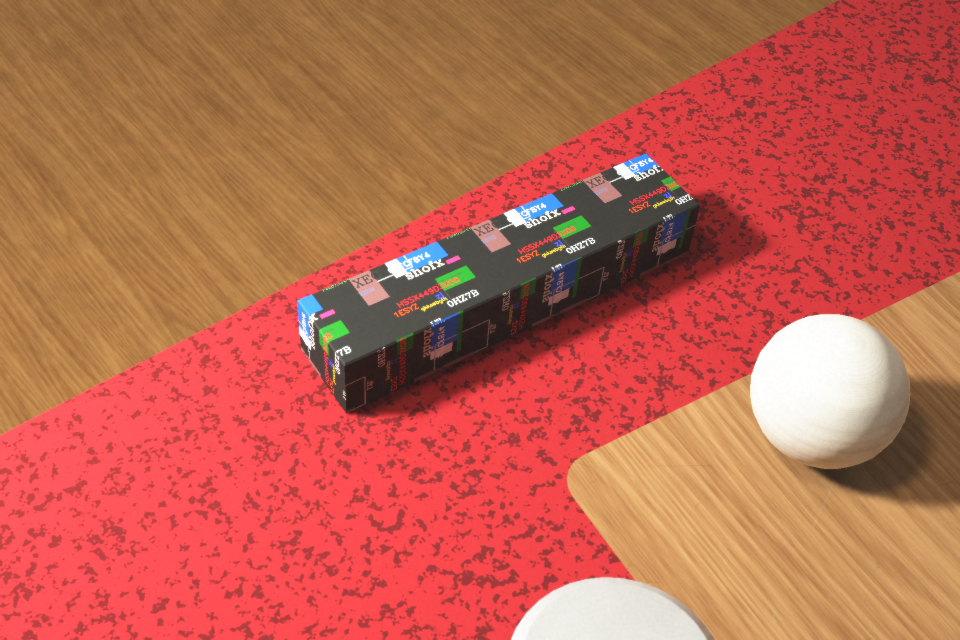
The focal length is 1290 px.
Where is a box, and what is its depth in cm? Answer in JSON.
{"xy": [493, 280], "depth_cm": 58.7}
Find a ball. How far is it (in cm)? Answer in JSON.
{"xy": [830, 391], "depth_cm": 52.6}
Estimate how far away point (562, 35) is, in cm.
227.3
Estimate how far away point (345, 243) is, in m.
1.917
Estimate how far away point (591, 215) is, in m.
0.617
